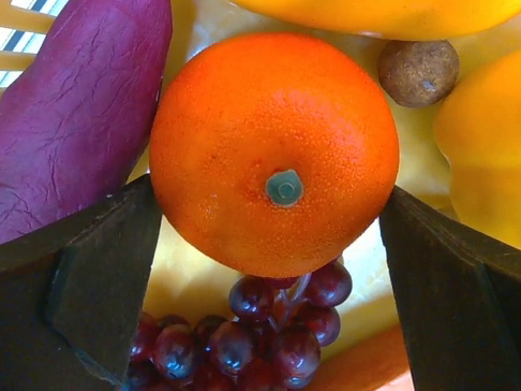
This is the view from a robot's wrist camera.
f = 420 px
Prompt: Please report the distance between the lens and the small brown nut at (417, 71).
Response: 0.137 m

Prompt: How wide does the hand have to open to take the orange-yellow fruit at (262, 106)?
Response: 0.070 m

Prompt: Next, the distance between the purple sweet potato at (62, 141) and the small brown nut at (417, 71).
Response: 0.110 m

Prompt: please estimate depth for the orange-yellow fruit at (262, 106)
Response: 0.108 m

